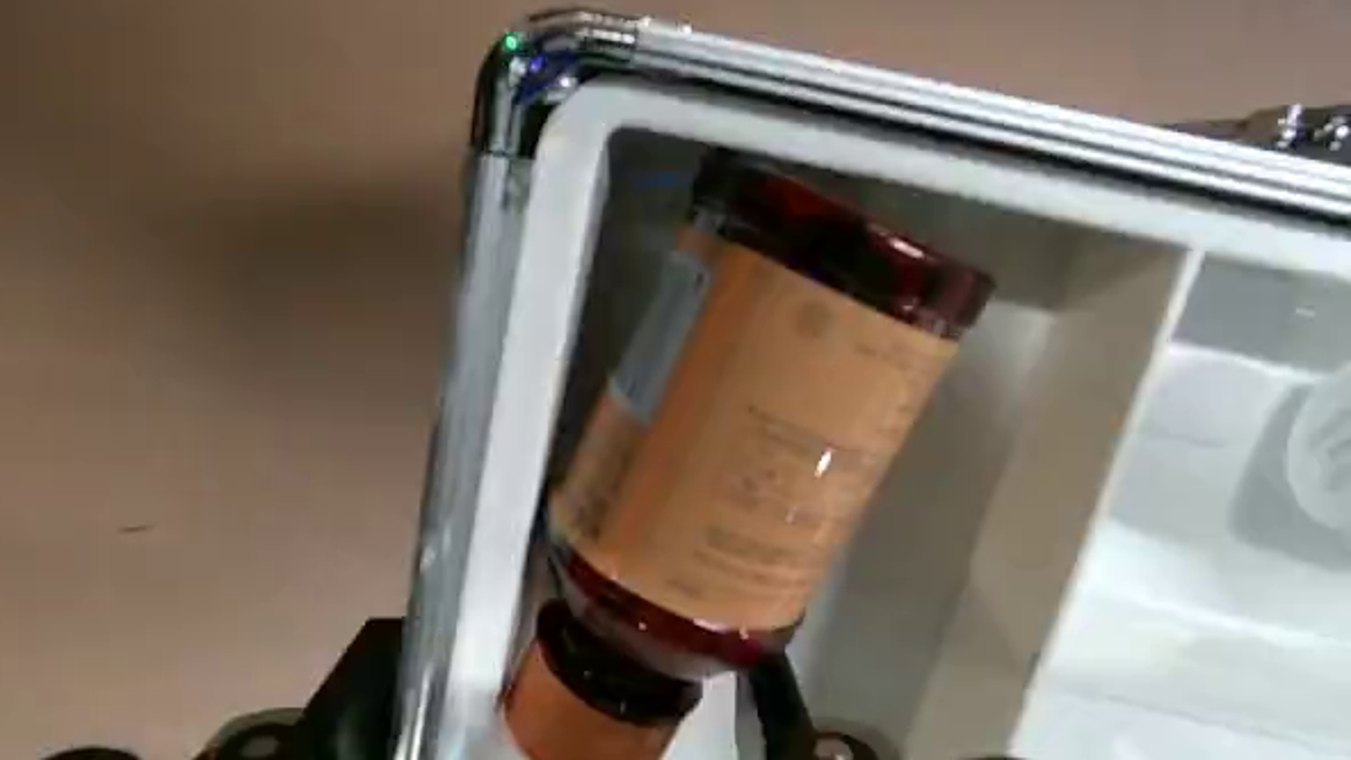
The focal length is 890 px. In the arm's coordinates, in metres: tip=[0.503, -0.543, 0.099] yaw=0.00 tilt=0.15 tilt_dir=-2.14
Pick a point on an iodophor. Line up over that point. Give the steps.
Iodophor: at (758, 427)
Going straight down, the gripper lands at: (577, 660)
Gap right in the image: about 0.029 m
Gap up in the image: about 0.053 m
Image right, in the arm's axes = (cos(yaw), sin(yaw)) = (cos(0.00), sin(0.00)) = (1.000, 0.000)
Image up, in the arm's axes = (-sin(yaw), cos(yaw)) = (0.000, 1.000)
Move = gap right * image right + gap up * image up = 0.029 * (1.000, 0.000) + 0.053 * (0.000, 1.000) = (0.029, 0.053) m
Target = tip + move = (0.503, -0.543) + (0.029, 0.053) = (0.532, -0.490) m
Length of the move = sqrt(0.029^2 + 0.053^2) = 0.060 m
Lined up before the move (within 0.02 m)? 0.060 >= 0.02, so no
